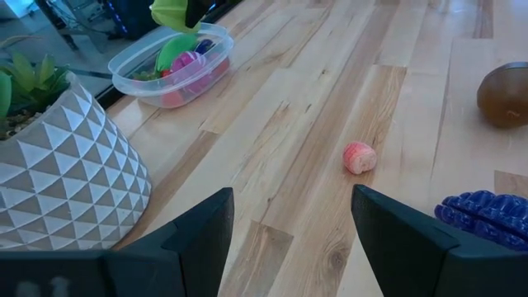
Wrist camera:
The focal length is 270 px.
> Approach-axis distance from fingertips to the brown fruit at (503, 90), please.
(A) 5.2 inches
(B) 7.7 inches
(A) 5.2 inches
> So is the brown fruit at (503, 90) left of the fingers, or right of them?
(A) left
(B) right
(B) right
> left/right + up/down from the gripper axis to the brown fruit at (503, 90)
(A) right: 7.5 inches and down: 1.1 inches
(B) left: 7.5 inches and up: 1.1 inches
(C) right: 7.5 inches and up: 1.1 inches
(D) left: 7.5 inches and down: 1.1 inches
(C) right: 7.5 inches and up: 1.1 inches
